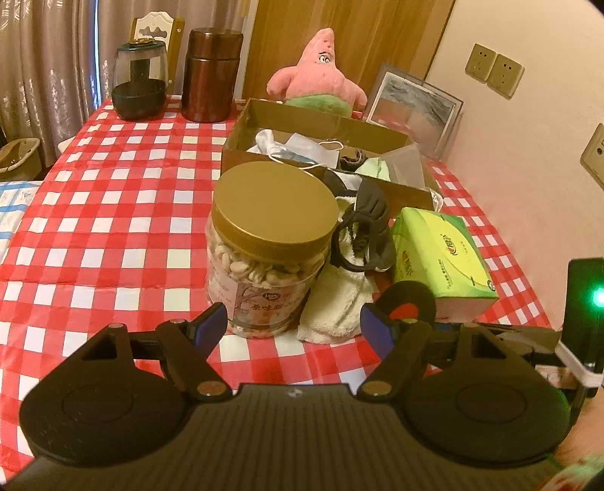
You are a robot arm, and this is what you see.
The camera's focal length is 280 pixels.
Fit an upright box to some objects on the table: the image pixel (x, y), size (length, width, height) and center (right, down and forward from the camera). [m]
1. plastic jar of nuts: [270, 225], [0.092, 0.087, 0.135], [-0.035, 0.014, 0.242] m

